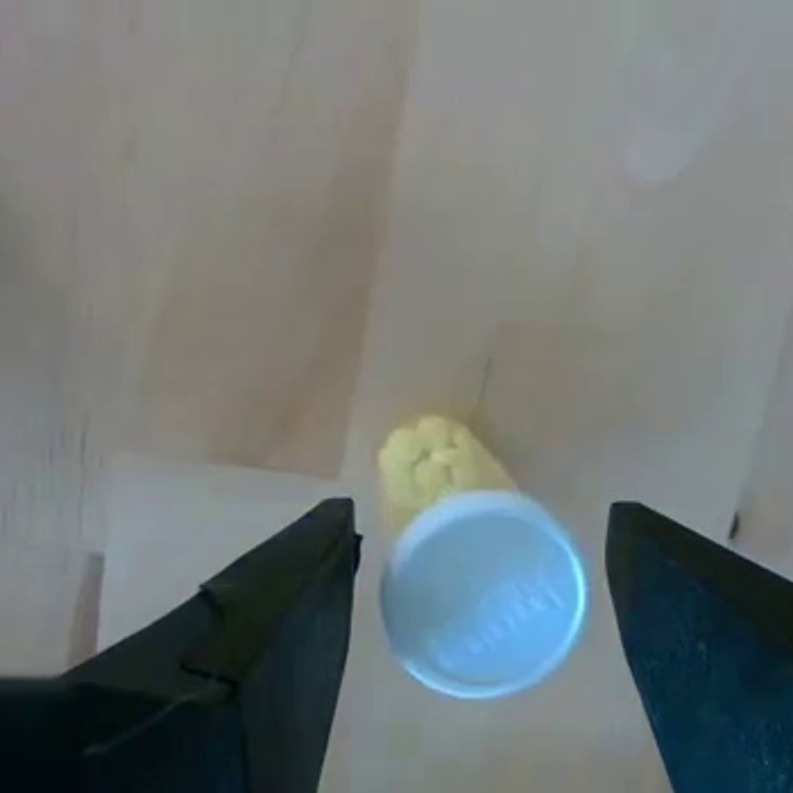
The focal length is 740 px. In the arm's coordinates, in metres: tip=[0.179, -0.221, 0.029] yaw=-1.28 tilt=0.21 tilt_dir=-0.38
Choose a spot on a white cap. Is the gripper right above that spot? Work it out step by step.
White cap: pixel (481, 597)
Going straight down, the gripper lands at: (496, 537)
Gap right in the picture ≈ -0.005 m
Gap up in the picture ≈ -0.004 m
Picture right, in the arm's axes = (cos(yaw), sin(yaw)) = (cos(-1.28), sin(-1.28)) = (0.287, -0.958)
Picture up, in the arm's axes = (-sin(yaw), cos(yaw)) = (0.958, 0.287)
Move = gap right · picture right + gap up · picture up = -0.005 · (0.287, -0.958) + (-0.004) · (0.958, 0.287) = (-0.005, 0.004) m
New position = tip + move = (0.179, -0.221) + (-0.005, 0.004) = (0.174, -0.217) m
Length of the move = √((-0.005)² + 0.004²) = 0.006 m
Lined up (within 0.02 m)? 0.006 < 0.02, so yes
